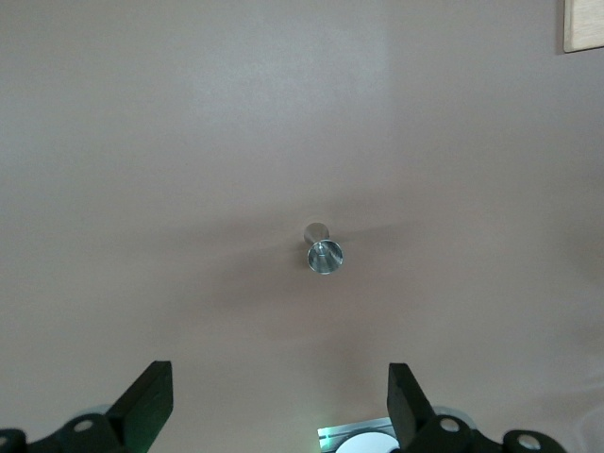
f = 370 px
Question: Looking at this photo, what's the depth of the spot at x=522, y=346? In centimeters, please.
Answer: about 68.6 centimeters

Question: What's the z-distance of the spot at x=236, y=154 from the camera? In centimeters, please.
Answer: about 55.7 centimeters

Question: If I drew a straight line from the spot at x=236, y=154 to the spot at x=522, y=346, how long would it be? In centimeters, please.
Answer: about 62.9 centimeters

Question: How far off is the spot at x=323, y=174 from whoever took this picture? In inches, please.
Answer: about 22.6 inches

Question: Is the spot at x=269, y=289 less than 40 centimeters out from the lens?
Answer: no

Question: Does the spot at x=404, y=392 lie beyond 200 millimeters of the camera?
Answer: no

